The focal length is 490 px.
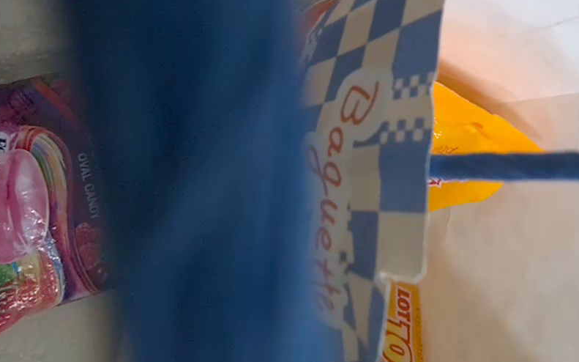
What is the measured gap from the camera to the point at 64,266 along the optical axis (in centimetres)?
29.4

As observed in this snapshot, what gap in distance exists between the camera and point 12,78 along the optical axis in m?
0.308

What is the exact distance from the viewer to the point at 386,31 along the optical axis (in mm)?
109

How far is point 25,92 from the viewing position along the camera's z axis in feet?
0.947
